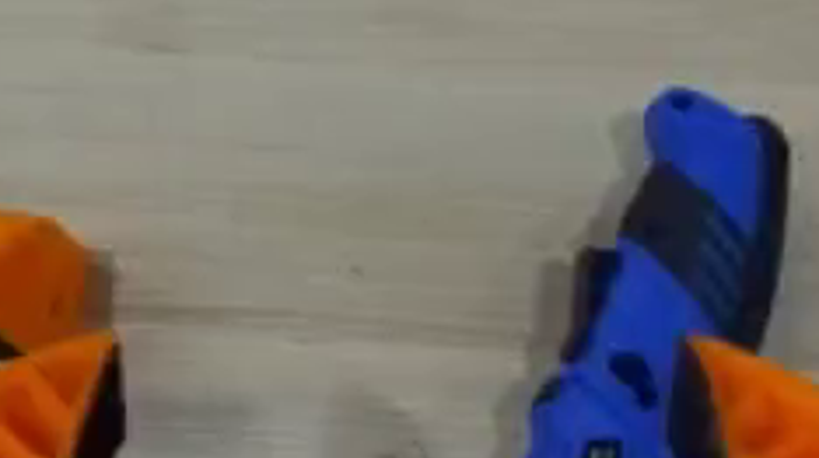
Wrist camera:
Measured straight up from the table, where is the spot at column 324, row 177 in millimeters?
0

